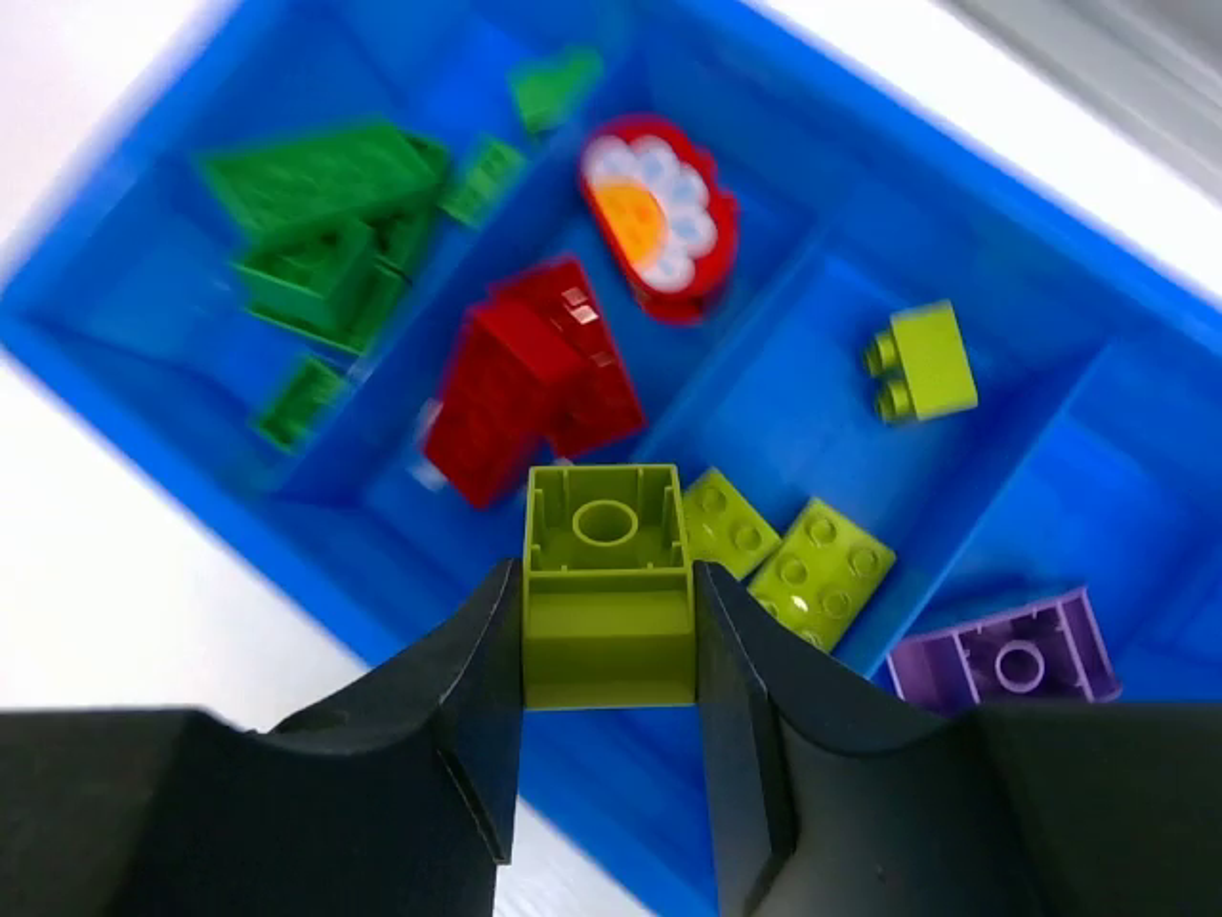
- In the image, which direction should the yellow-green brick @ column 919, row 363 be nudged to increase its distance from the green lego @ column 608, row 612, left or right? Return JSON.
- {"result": "right"}
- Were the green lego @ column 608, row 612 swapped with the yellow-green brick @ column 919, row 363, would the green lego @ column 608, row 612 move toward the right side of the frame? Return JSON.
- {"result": "yes"}
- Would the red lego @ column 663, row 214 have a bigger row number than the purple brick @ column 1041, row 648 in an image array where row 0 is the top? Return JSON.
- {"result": "no"}
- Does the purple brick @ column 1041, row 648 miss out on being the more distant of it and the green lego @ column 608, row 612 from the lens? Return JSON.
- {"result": "no"}
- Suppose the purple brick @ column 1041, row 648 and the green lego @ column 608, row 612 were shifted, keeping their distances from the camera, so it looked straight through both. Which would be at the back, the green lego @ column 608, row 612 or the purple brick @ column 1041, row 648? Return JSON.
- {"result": "the purple brick"}
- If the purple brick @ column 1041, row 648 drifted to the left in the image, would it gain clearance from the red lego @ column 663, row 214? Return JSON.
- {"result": "no"}
